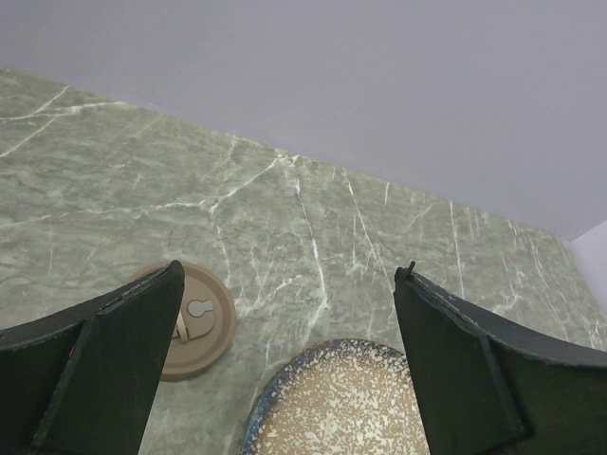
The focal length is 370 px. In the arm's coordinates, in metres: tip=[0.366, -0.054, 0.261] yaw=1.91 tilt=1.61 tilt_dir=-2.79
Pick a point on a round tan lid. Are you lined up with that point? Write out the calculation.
Round tan lid: pixel (203, 334)
Spot straight below the gripper: (176, 422)
Gap right in the picture ~ 0.005 m
Gap up in the picture ~ 0.075 m
Picture right, in the arm's axes = (cos(yaw), sin(yaw)) = (cos(1.91), sin(1.91)) = (-0.333, 0.943)
Picture up, in the arm's axes = (-sin(yaw), cos(yaw)) = (-0.943, -0.333)
Move = gap right * picture right + gap up * picture up = 0.005 * (-0.333, 0.943) + 0.075 * (-0.943, -0.333) = (-0.072, -0.020) m
Goal = tip + move = (0.366, -0.054) + (-0.072, -0.020) = (0.294, -0.074) m
Length of the move = sqrt((-0.072)**2 + (-0.020)**2) = 0.075 m
Lined up (within 0.02 m)? 0.075 >= 0.02, so no
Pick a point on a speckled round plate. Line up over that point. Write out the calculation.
Speckled round plate: pixel (342, 398)
Spot straight below the gripper: (176, 422)
Gap right in the picture ~ 0.160 m
Gap up in the picture ~ 0.039 m
Picture right, in the arm's axes = (cos(yaw), sin(yaw)) = (cos(1.91), sin(1.91)) = (-0.333, 0.943)
Picture up, in the arm's axes = (-sin(yaw), cos(yaw)) = (-0.943, -0.333)
Move = gap right * picture right + gap up * picture up = 0.160 * (-0.333, 0.943) + 0.039 * (-0.943, -0.333) = (-0.090, 0.138) m
Goal = tip + move = (0.366, -0.054) + (-0.090, 0.138) = (0.276, 0.084) m
Length of the move = sqrt((-0.090)**2 + 0.138**2) = 0.165 m
Lined up already (within 0.02 m)? 0.165 >= 0.02, so no
